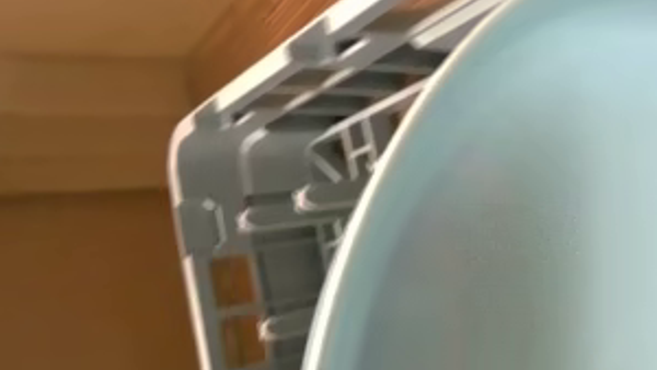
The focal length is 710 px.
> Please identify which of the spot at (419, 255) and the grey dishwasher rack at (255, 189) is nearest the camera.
The spot at (419, 255)
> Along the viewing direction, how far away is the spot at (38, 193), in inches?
20.6 in
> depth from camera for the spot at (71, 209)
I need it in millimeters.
532 mm
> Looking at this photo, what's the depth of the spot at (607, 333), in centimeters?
14.2 cm
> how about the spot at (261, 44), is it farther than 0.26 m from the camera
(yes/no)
Yes
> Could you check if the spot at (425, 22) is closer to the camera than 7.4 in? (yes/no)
No
